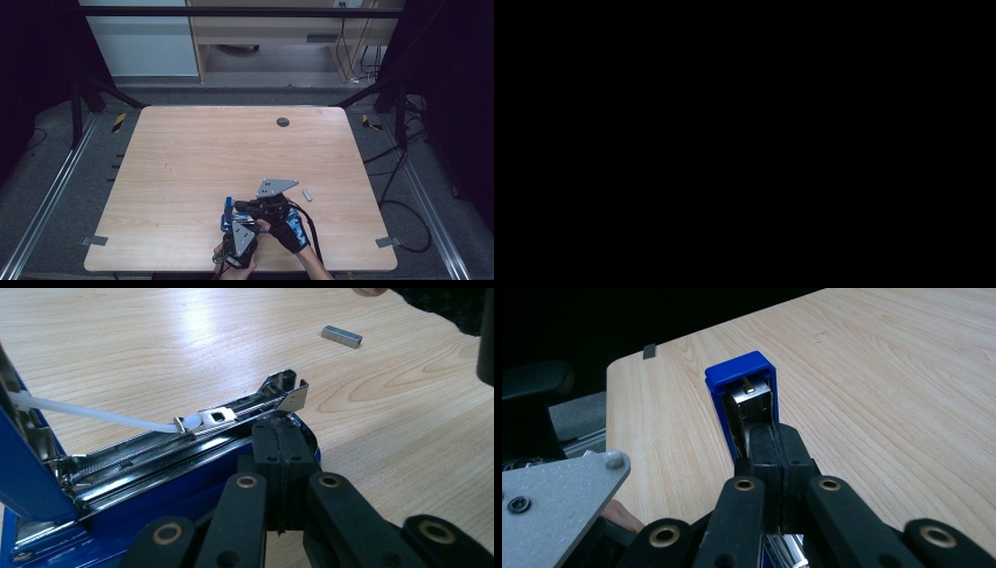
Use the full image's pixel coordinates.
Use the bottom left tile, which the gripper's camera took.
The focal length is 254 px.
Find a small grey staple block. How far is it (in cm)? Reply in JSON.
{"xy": [341, 337], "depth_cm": 23.5}
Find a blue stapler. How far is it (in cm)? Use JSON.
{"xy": [133, 480], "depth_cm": 9.1}
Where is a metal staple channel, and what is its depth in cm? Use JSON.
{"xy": [192, 433], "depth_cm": 9.7}
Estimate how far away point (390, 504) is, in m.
0.119
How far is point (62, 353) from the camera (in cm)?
19.8
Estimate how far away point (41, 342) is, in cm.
20.8
